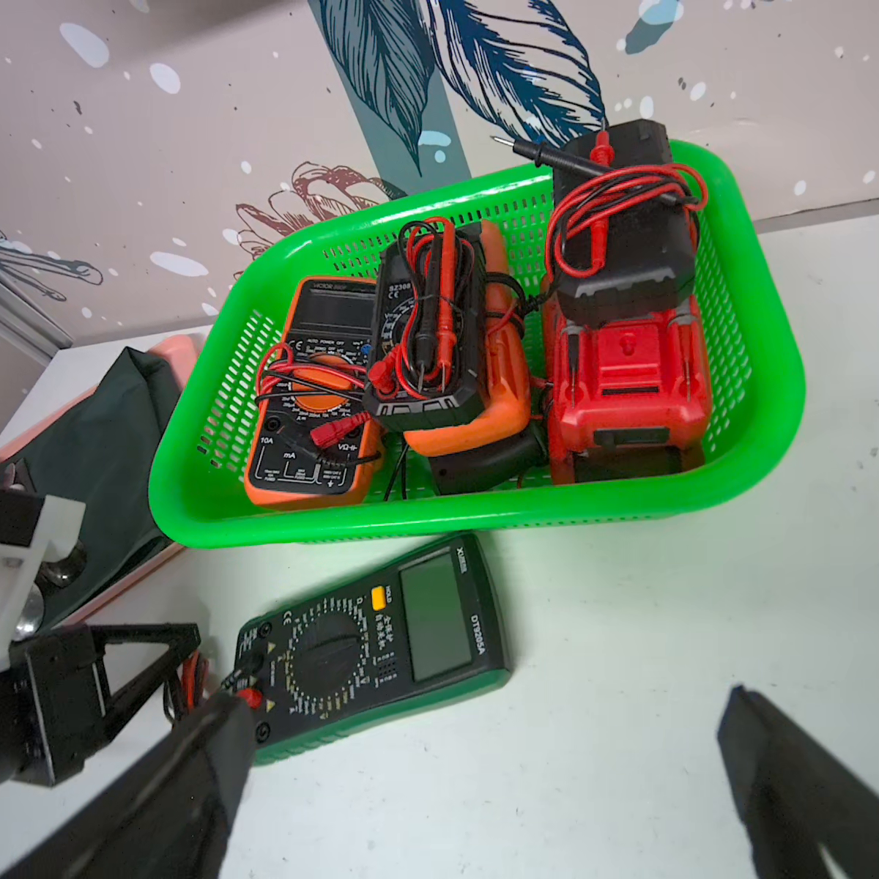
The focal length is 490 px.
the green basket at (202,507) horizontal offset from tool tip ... Left: 7 inches
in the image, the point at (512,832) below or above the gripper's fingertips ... Below
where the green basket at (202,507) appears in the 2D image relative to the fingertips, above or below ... Above
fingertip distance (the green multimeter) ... 8 inches
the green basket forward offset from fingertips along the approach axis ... 8 inches
